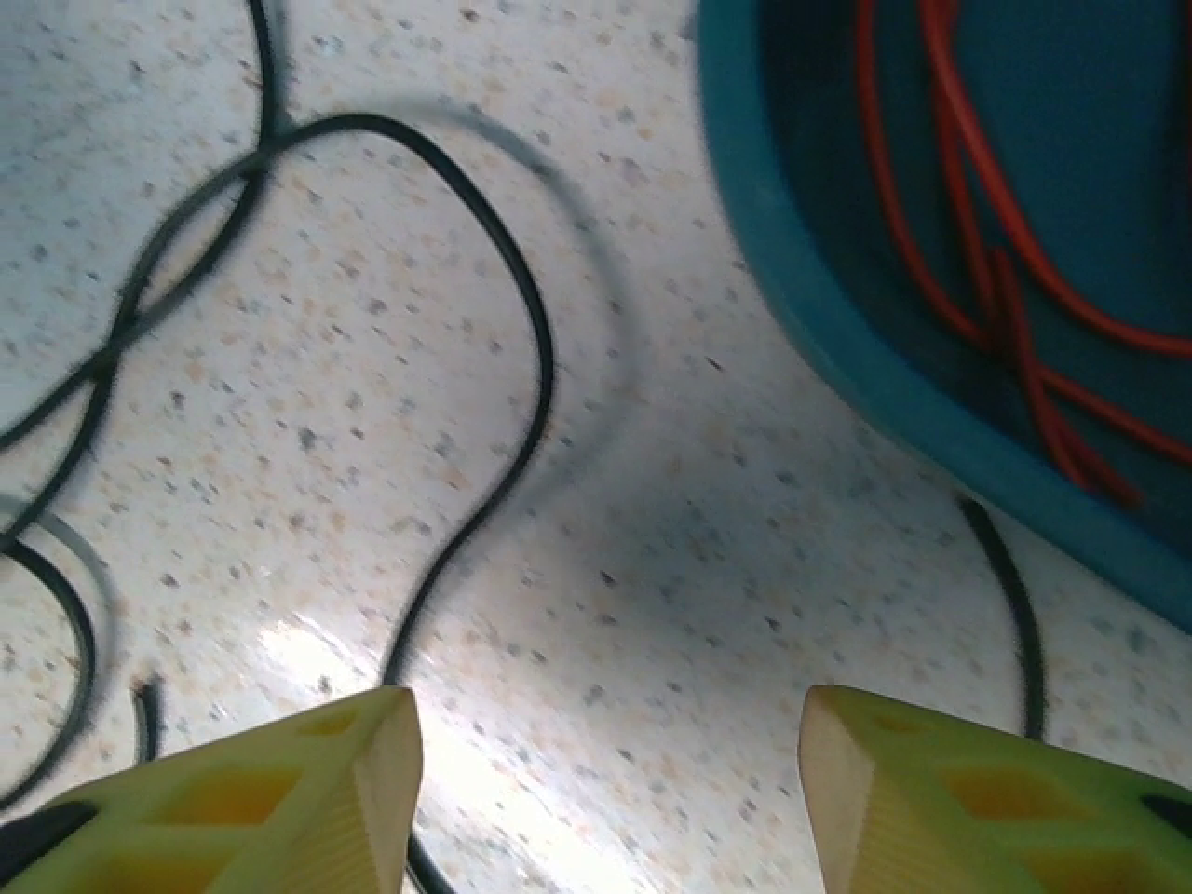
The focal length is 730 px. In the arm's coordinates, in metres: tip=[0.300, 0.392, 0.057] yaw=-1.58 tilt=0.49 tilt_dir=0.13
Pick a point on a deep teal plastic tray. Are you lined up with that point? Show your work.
Deep teal plastic tray: pixel (1077, 92)
Going straight down, the gripper lands at: (624, 647)
Gap right in the picture ~ 0.077 m
Gap up in the picture ~ 0.096 m
Picture right, in the arm's axes = (cos(yaw), sin(yaw)) = (cos(-1.58), sin(-1.58)) = (-0.009, -1.000)
Picture up, in the arm's axes = (-sin(yaw), cos(yaw)) = (1.000, -0.009)
Move = gap right * picture right + gap up * picture up = 0.077 * (-0.009, -1.000) + 0.096 * (1.000, -0.009) = (0.095, -0.078) m
Target = tip + move = (0.300, 0.392) + (0.095, -0.078) = (0.395, 0.314) m
Length of the move = sqrt(0.095**2 + (-0.078)**2) = 0.123 m
Lined up (within 0.02 m)? 0.123 >= 0.02, so no
